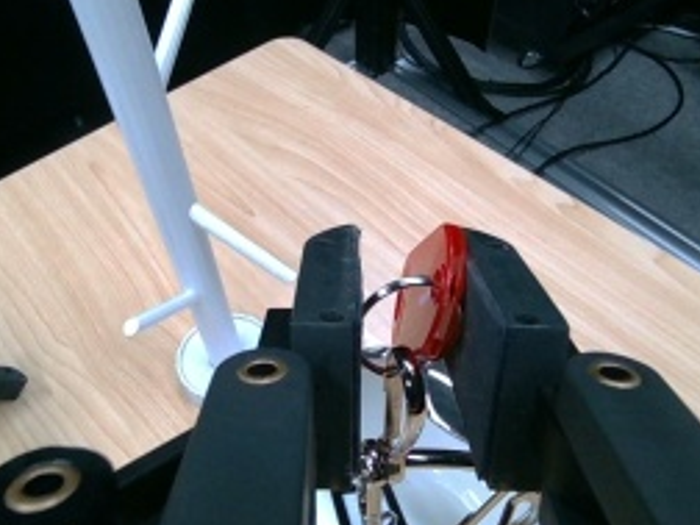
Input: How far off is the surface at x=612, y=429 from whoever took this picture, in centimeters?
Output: 6.2 cm.
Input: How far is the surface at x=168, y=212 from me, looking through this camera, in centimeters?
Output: 25.2 cm.
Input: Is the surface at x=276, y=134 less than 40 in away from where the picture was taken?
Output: Yes.
